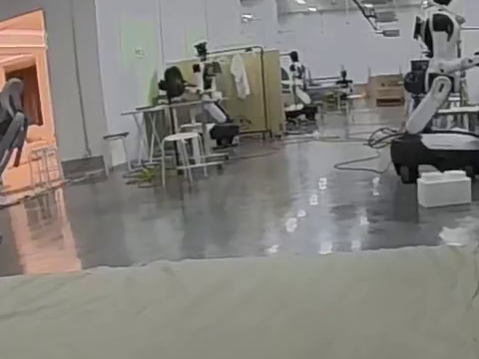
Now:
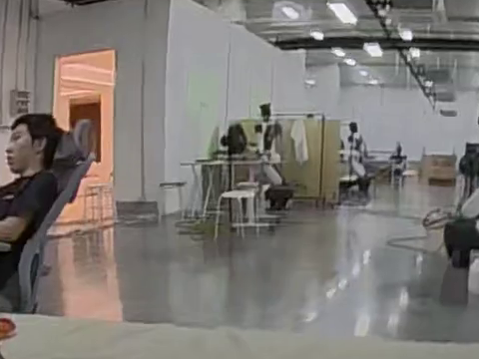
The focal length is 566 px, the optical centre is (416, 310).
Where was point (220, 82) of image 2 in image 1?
[153, 28]
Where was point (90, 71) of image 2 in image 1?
[20, 35]
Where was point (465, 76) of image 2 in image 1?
out of view
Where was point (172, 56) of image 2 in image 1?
[101, 8]
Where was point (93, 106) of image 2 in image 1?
[28, 70]
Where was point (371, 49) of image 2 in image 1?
out of view
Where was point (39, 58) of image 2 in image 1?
out of view
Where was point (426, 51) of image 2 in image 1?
out of view
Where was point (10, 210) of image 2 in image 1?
out of view
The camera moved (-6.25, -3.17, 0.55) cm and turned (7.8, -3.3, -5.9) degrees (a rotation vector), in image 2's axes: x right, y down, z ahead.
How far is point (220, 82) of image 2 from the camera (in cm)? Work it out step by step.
Same point in image 1: (153, 28)
Lens distortion: too large to triangulate
Estimated depth ≈ 667.5 cm
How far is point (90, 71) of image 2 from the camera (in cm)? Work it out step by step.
Same point in image 1: (20, 35)
Lens distortion: too large to triangulate
Estimated depth ≈ 607.3 cm
